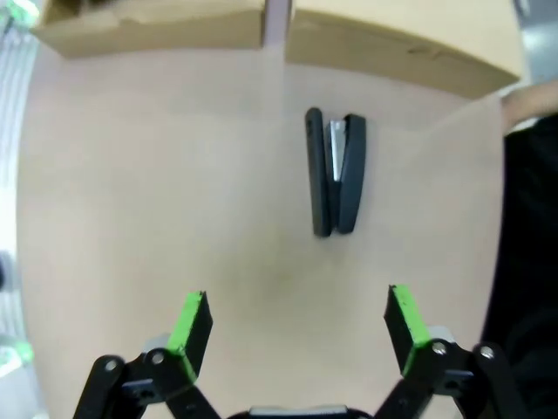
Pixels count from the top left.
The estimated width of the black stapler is 2.0 in.
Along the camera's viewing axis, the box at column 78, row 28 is 8.8 in out.
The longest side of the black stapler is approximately 4.0 in.
